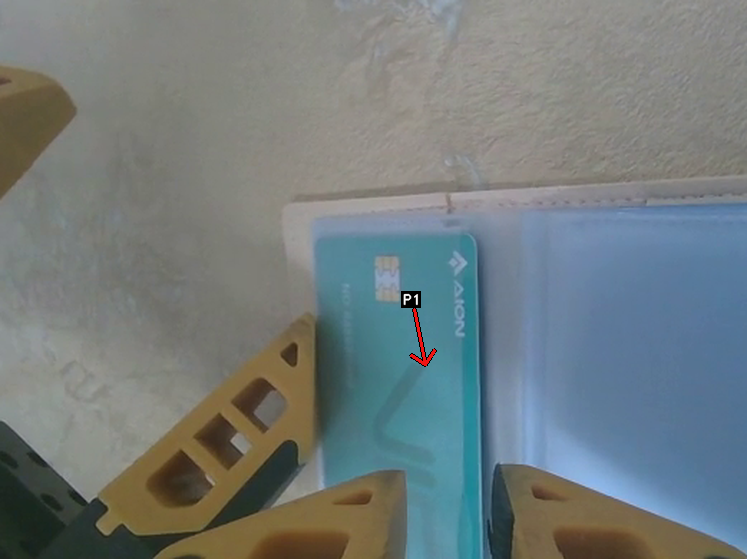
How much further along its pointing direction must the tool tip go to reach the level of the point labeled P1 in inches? 1.6
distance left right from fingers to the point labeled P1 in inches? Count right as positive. -0.3
